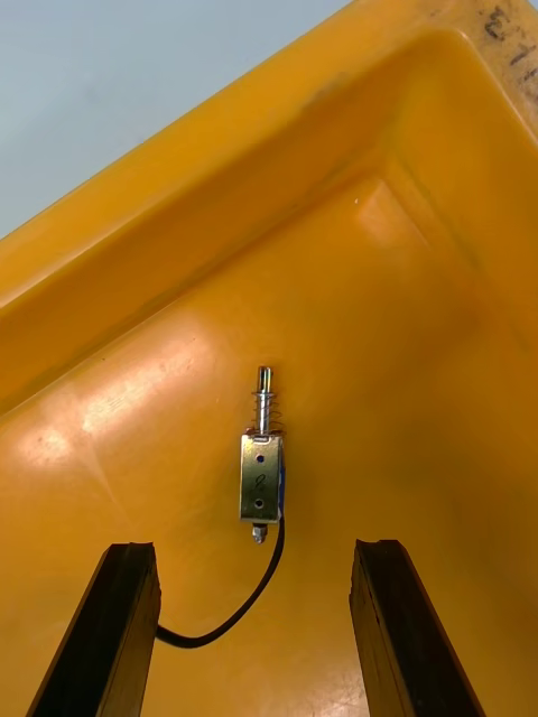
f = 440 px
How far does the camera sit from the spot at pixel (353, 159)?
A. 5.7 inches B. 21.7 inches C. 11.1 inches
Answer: A. 5.7 inches
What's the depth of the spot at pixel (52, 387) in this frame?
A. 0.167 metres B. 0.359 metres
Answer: A. 0.167 metres
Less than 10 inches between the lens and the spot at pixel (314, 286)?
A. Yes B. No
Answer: A. Yes
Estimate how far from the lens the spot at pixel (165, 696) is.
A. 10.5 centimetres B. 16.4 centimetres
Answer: B. 16.4 centimetres
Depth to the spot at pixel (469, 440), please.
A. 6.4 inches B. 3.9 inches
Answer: A. 6.4 inches
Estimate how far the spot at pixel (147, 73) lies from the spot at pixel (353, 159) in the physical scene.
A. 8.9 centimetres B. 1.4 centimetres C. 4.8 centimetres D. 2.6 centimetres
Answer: A. 8.9 centimetres
